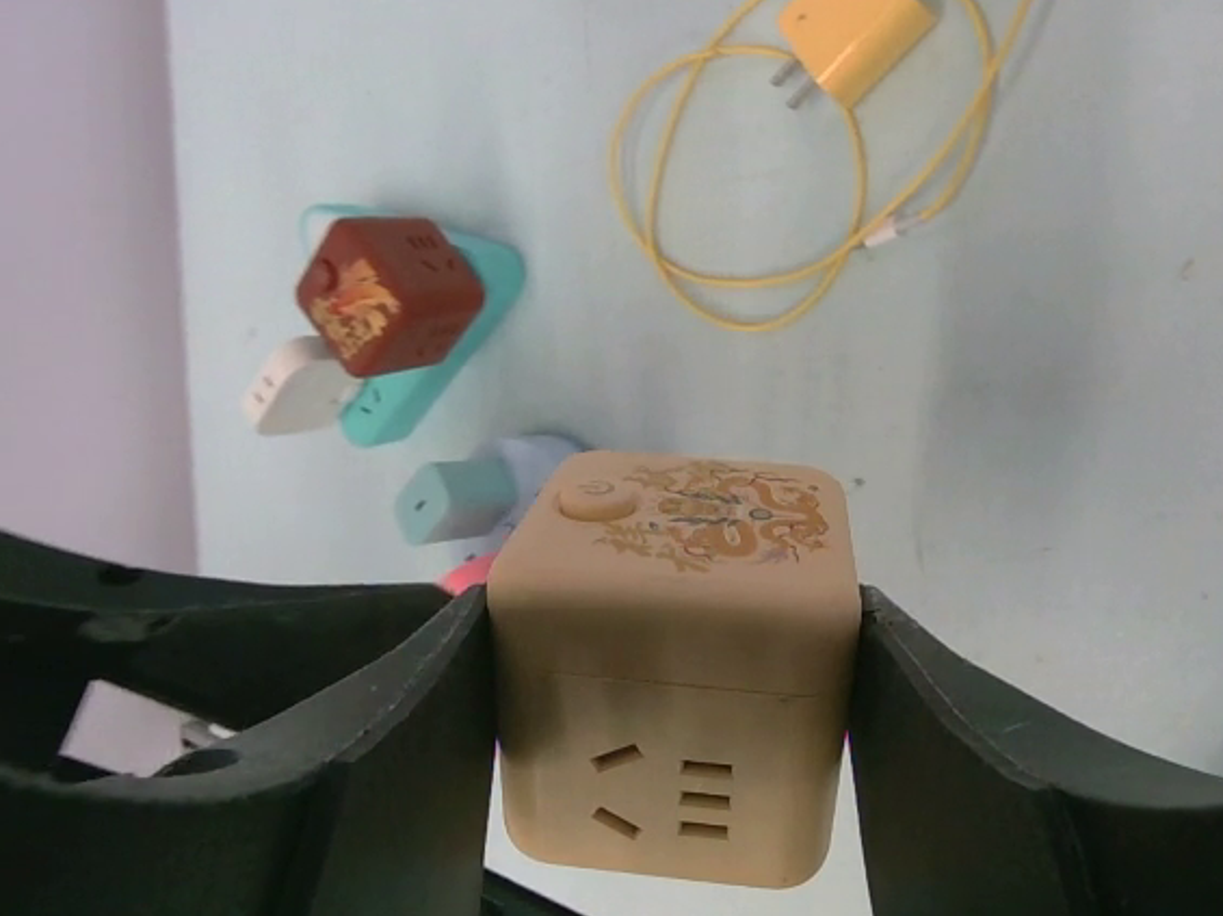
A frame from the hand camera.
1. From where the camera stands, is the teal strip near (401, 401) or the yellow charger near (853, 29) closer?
the yellow charger
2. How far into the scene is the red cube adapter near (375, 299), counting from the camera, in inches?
14.6 inches
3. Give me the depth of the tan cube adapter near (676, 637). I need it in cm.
11.8 centimetres
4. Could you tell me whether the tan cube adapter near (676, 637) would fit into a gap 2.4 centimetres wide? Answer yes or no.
no
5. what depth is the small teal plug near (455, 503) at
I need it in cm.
38.7 centimetres
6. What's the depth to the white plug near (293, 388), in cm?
42.7 centimetres
